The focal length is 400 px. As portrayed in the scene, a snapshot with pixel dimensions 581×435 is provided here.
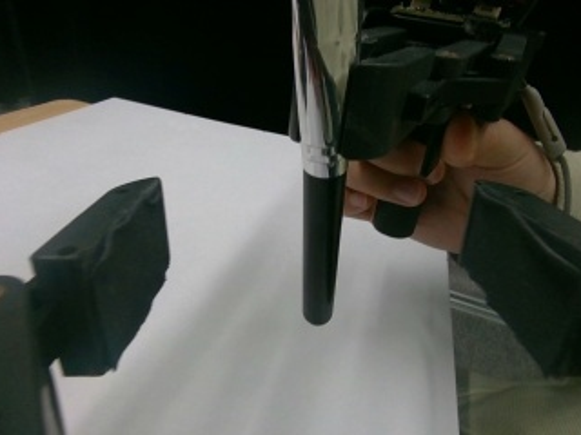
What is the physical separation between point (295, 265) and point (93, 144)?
30.2cm

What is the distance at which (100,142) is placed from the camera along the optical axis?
46.7 centimetres

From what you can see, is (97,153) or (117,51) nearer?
(97,153)

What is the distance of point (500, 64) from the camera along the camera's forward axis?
130mm

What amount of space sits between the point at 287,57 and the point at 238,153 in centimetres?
51.9

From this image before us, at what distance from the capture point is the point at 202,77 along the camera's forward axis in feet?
3.377

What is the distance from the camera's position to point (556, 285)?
0.074m

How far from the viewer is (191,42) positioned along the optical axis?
1.005 meters

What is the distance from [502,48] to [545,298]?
10.6 centimetres

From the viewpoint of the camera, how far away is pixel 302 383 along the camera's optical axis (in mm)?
218

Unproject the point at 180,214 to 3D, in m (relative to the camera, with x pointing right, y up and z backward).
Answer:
(-0.098, 0.002, -0.353)

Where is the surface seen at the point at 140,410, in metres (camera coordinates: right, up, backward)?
(-0.074, -0.096, -0.194)

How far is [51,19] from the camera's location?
1193 mm

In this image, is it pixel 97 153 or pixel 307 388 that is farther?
pixel 97 153

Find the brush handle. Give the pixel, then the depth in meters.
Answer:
(322, 236), 0.118 meters

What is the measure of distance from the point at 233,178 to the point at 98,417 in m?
0.279

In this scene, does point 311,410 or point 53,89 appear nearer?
point 311,410

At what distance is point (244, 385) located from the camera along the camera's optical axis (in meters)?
0.213
